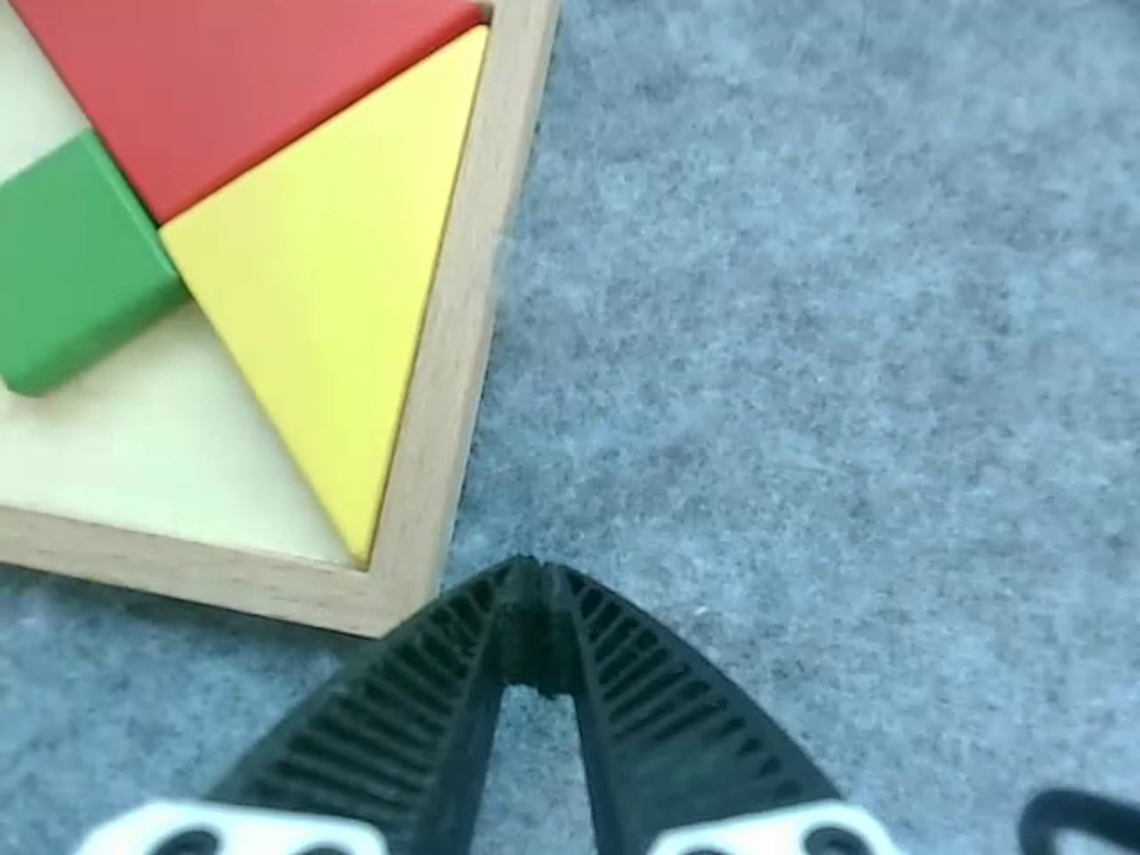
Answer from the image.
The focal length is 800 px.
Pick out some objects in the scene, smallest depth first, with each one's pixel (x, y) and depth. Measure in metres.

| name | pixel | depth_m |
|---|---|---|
| yellow triangle block | [314, 268] | 0.135 |
| green block | [84, 268] | 0.137 |
| wooden puzzle tray | [168, 464] | 0.140 |
| red triangle block | [187, 97] | 0.141 |

